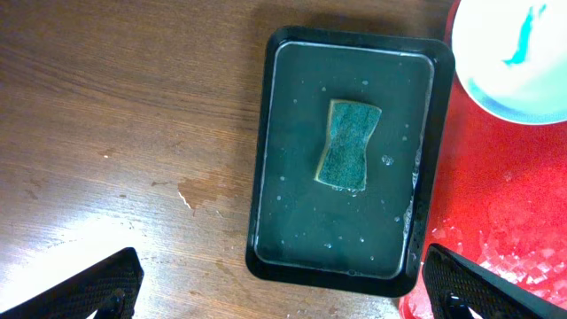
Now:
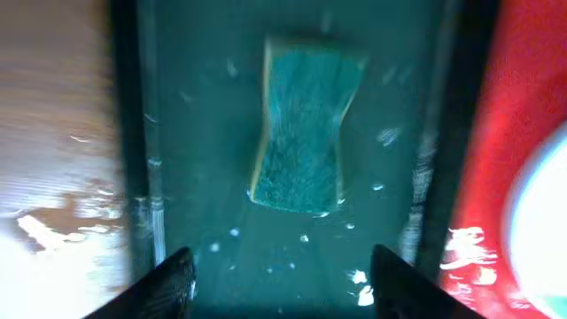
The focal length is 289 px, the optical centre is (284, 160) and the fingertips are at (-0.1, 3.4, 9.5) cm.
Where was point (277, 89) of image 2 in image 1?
[336, 120]
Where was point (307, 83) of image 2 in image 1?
[351, 119]
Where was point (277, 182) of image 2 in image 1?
[331, 170]
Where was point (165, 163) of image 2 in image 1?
[269, 157]
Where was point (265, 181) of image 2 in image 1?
[325, 169]
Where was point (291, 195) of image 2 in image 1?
[339, 177]
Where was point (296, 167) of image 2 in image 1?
[342, 162]
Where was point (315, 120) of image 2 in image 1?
[354, 138]
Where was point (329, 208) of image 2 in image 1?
[358, 187]
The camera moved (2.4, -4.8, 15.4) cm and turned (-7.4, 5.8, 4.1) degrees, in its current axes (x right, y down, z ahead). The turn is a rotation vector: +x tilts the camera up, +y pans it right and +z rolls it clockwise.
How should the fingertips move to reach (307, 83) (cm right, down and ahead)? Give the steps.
In image 1: (351, 119)
Lens distortion: small, but the parallax is too slight for a reliable depth
Depth ≈ 17.2 cm
Right of the camera = (x - centre x) * depth / focal length = (307 - 284) * 17.2 / 289 = 1.4 cm
Down from the camera = (y - centre y) * depth / focal length = (83 - 160) * 17.2 / 289 = -4.6 cm
From the fingertips = (right, down, depth) - fingertips = (1.4, -4.6, 17.2) - (-0.1, 3.4, 9.5) = (1.5, -8.0, 7.7) cm
Between the fingers? no
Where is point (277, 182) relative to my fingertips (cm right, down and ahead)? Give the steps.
In image 1: (331, 170)
Lens distortion: small
Without the rotation = (331, 170) rotated by (7.4, -5.8, -4.1) degrees = (301, 130)
Disparity in y = 130 - 182 = -52 px
Pixels from centre = 130 - 160 = -30 px
Depth = (focal length * move down - pixels from centre * move ahead) / disparity = (289 * (-4.8) - (-30) * 15.4) / (-52) = (-1387.2 - (-462)) / (-52) = -925.2 / (-52) = 17.8 cm
Right of the camera = (x - centre x) * depth / focal length = (277 - 284) * 17.8 / 289 = -0.4 cm
Down from the camera = (y - centre y) * depth / focal length = (182 - 160) * 17.8 / 289 = 1.4 cm
From the fingertips = (right, down, depth) - fingertips = (-0.4, 1.4, 17.8) - (-0.1, 3.4, 9.5) = (-0.3, -2.0, 8.3) cm
Between the fingers? no
